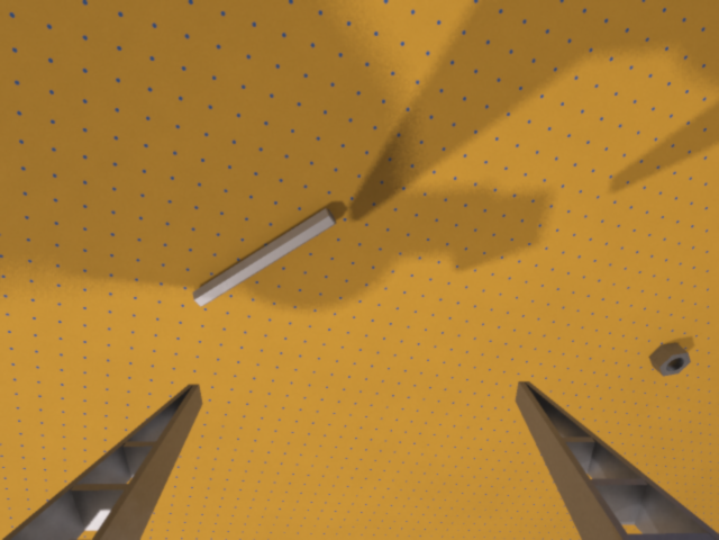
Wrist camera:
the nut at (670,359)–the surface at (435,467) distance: 5.8 inches.
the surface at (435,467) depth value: 10.4 inches.
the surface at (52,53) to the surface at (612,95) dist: 7.4 inches.
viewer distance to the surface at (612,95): 6.0 inches.
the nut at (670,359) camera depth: 8.9 inches.
